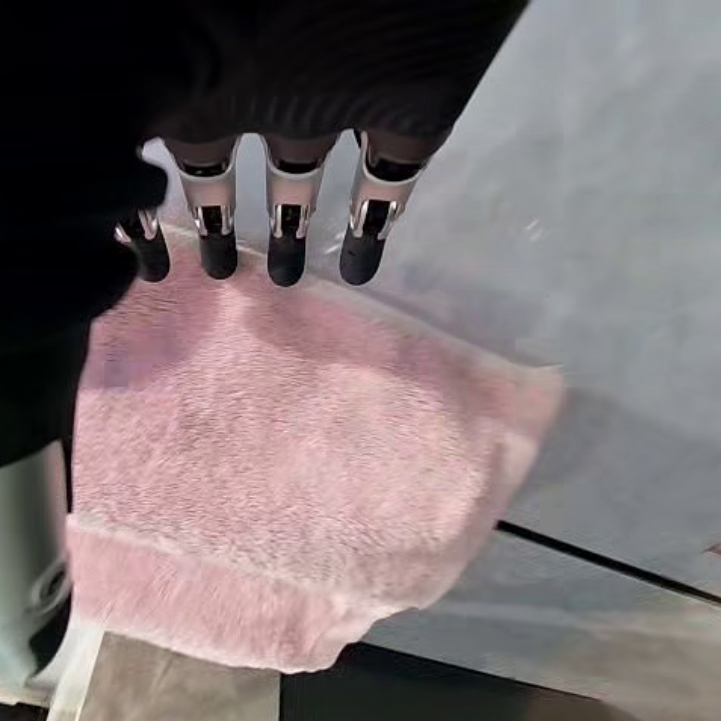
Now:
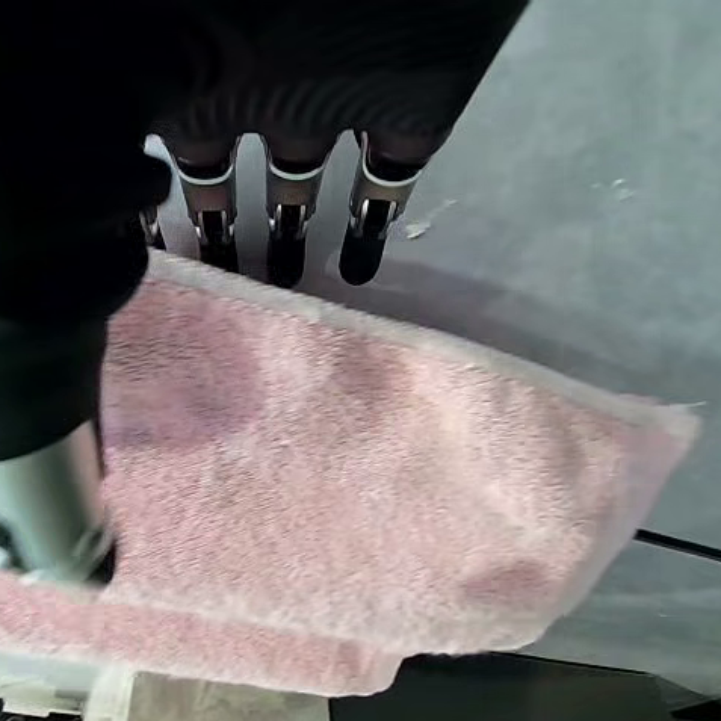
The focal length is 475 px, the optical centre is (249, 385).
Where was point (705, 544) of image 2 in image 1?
[641, 566]
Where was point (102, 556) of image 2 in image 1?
on the gripper
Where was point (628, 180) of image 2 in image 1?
[543, 223]
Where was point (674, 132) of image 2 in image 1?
[582, 184]
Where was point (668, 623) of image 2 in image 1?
[614, 645]
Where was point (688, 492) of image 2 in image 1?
[620, 512]
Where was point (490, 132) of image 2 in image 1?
[424, 176]
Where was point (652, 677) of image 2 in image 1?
[605, 705]
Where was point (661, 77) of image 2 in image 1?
[567, 138]
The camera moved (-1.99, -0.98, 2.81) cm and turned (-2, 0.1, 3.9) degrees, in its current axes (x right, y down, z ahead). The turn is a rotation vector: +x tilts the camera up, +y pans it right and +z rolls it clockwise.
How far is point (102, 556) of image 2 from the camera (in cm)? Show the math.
Match in image 1: it moves with the camera, so can't triangulate
Depth by eye ≈ 10.3 cm
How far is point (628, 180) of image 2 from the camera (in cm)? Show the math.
Match in image 1: (543, 223)
Lens distortion: small
With the camera's turn undone = (543, 223) rotated by (2, -0.1, -3.9) degrees = (533, 184)
Shift in x = 533 - 628 = -95 px
Pixels from centre = 533 - 249 = 284 px
Depth = (focal length * move right - pixels from centre * move ahead) / shift = (475 * (-1.99) - 284 * 2.81) / (-95) = (-945.25 - 798.04) / (-95) = -1743.29 / (-95) = 18.4 cm
